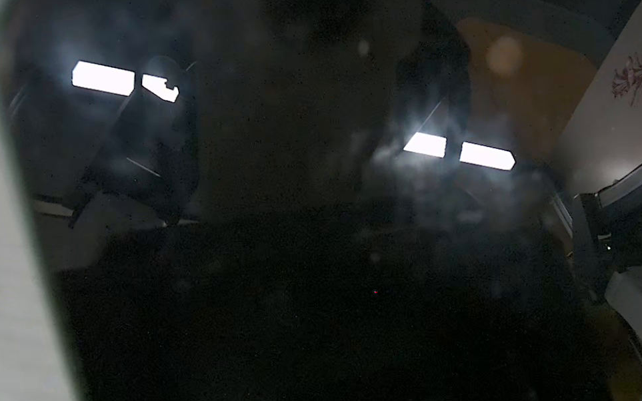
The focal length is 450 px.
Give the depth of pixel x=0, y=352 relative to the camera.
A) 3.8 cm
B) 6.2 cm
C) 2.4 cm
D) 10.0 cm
D
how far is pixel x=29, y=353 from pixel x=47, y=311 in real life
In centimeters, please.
0.9 cm
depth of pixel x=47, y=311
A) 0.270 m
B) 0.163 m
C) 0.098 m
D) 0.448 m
C
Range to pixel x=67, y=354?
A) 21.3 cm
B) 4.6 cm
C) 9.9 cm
C
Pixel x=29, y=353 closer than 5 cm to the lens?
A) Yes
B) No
B
